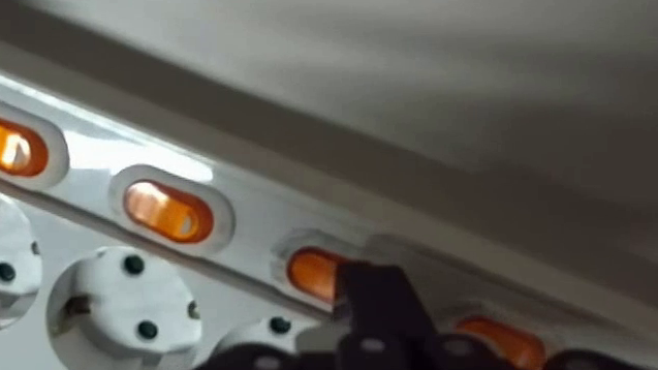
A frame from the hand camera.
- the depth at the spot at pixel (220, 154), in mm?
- I'd estimate 175 mm.
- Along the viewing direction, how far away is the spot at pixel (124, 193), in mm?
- I'd say 171 mm.
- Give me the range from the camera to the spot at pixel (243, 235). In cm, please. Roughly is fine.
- Depth: 17 cm.
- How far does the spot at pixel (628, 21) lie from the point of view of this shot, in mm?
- Depth: 202 mm.
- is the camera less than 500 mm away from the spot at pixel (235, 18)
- yes
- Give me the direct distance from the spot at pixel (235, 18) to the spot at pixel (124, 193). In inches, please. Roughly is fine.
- 2 in
